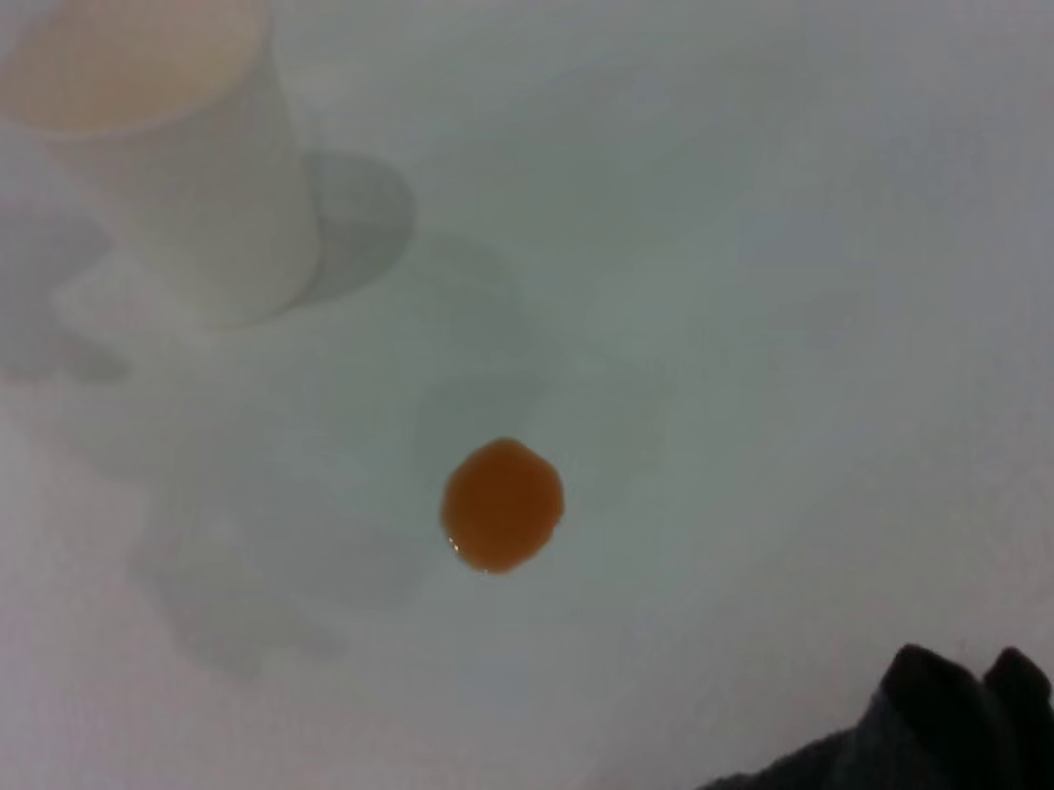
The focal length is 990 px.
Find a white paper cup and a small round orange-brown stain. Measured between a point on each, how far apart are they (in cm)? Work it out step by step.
White paper cup: at (185, 165), depth ≈ 25.4 cm
Small round orange-brown stain: at (503, 502), depth ≈ 26.1 cm
Gap across the image ≈ 11.8 cm
Depth gap = 26.1 − 25.4 = 0.7 cm
Distance = √(gap across the image² + depth gap²) = √(11.8² + 0.7²) = 11.8 cm
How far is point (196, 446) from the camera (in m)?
0.29
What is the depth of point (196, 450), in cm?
28.5
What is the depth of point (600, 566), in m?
0.25
